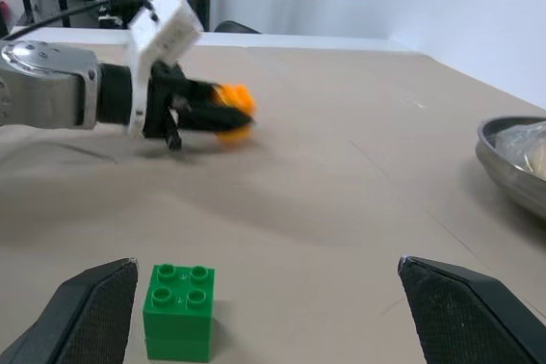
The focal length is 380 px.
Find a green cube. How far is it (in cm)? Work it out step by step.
Pixel: (181, 291)
Opposite edges: (176, 340), (180, 267)
Apparent size = sqrt((180 - 176)**2 + (340 - 267)**2) = 73 px
Physical size ~ 3.7 cm
Distance = focal length * physical size / apparent size = 380 * 3.7 / 73 = 19.3 cm
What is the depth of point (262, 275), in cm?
24.8
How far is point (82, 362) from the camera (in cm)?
6.7
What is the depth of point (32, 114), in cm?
28.9
